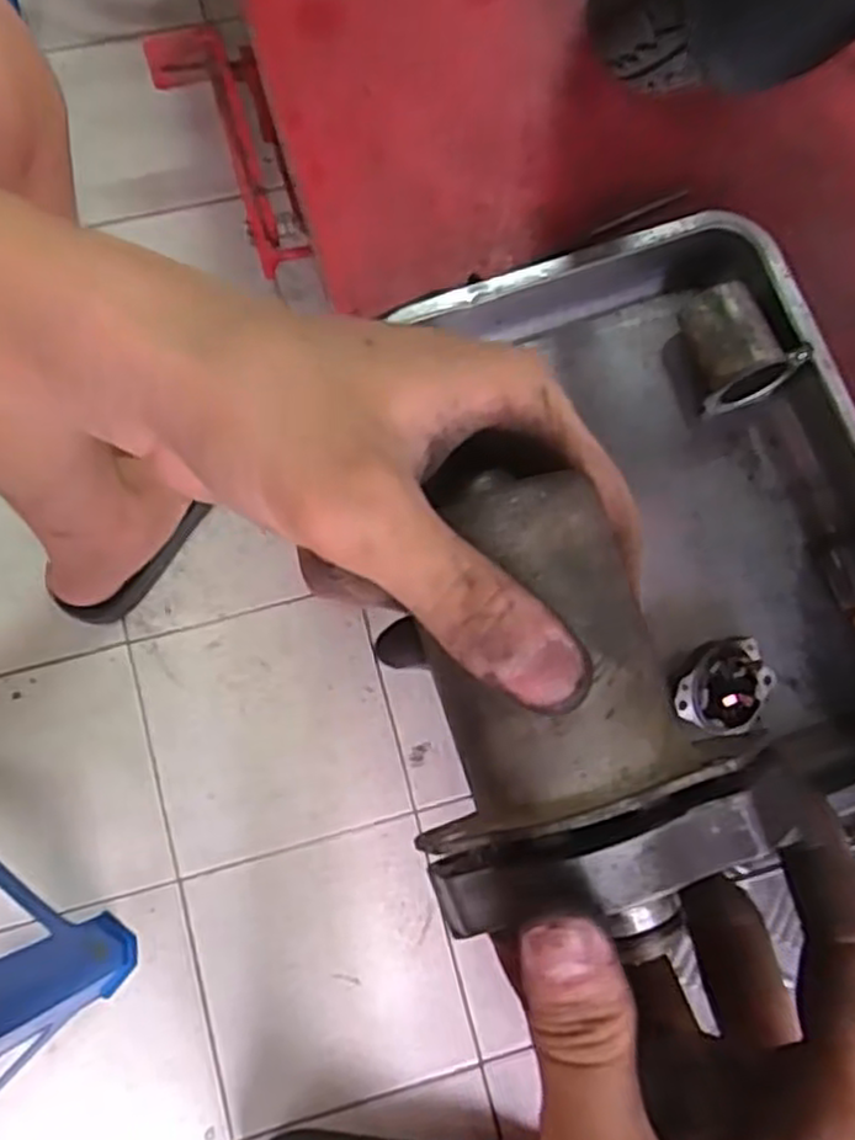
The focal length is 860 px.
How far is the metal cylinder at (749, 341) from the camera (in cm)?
59.1
